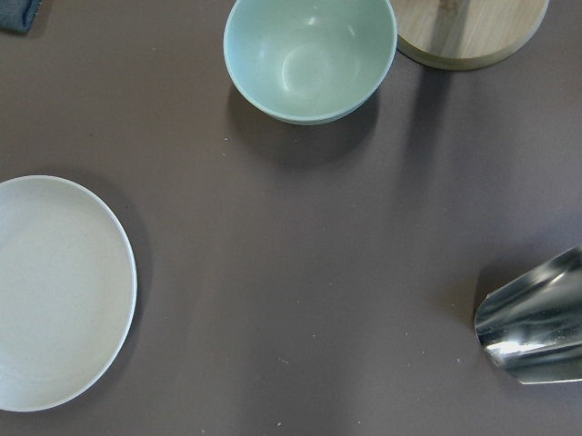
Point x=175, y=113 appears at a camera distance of 15 in.
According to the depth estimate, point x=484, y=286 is 13 in from the camera.
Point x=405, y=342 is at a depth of 13 in.
